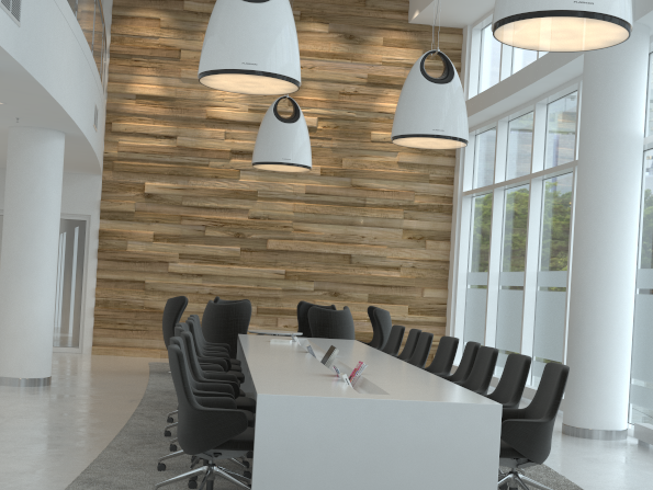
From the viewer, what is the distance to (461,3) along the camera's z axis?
16.0m

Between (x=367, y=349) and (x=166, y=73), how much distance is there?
27.1ft

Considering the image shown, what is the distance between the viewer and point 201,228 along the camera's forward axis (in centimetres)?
1702

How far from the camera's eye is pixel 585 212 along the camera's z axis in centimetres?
1004

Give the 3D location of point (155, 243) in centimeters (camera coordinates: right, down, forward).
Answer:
(-296, -1, 1693)

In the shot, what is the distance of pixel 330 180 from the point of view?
17.2 meters

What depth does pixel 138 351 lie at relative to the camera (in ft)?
55.2

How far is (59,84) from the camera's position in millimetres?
10018

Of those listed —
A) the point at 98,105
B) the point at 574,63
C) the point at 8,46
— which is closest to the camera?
the point at 8,46

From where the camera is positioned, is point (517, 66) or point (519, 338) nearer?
point (519, 338)

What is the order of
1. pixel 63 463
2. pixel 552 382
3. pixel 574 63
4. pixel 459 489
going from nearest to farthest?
pixel 459 489 < pixel 552 382 < pixel 63 463 < pixel 574 63

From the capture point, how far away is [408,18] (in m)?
17.4

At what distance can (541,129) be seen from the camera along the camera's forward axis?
1400cm

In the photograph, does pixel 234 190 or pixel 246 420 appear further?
pixel 234 190

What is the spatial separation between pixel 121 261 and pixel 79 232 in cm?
89

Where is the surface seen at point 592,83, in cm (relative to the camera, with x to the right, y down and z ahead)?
(276, -167, 1011)

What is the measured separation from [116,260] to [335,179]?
404 cm

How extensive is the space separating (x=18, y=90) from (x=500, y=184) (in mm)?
8119

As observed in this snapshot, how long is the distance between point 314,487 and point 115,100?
40.8 ft

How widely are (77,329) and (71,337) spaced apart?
16cm

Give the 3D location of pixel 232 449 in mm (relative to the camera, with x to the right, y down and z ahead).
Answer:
(-577, 1256, 5923)

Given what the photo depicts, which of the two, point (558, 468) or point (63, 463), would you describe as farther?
point (558, 468)

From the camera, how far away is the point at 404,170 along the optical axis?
56.8 feet
